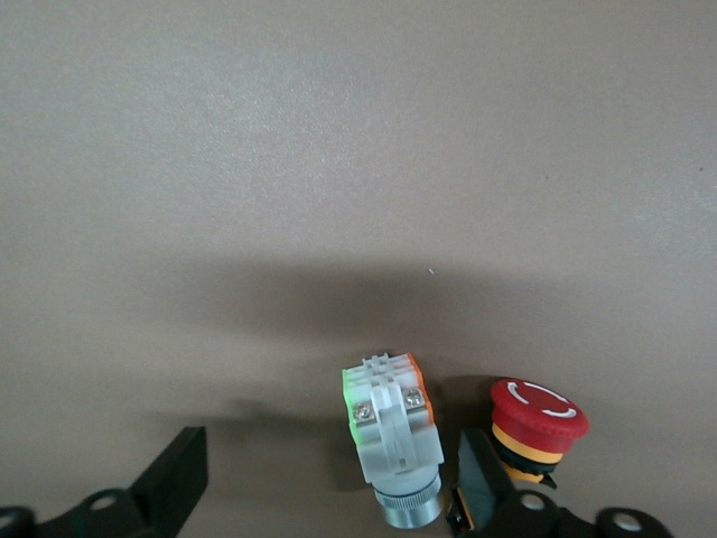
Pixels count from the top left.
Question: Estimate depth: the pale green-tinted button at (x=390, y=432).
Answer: 0.161 m

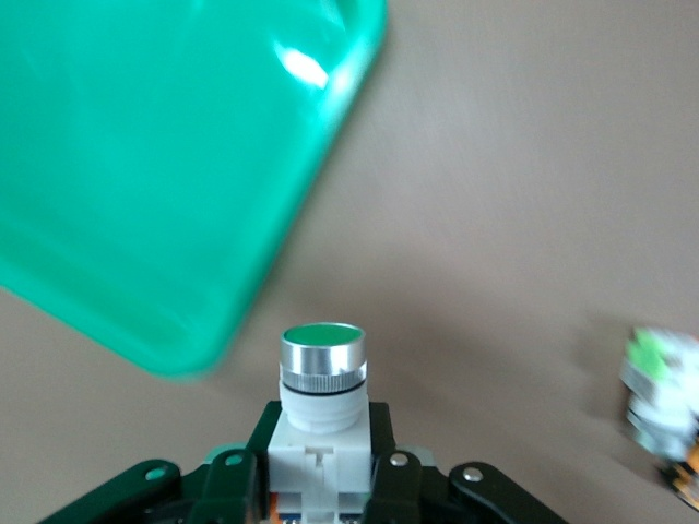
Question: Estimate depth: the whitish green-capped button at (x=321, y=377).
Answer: 0.127 m

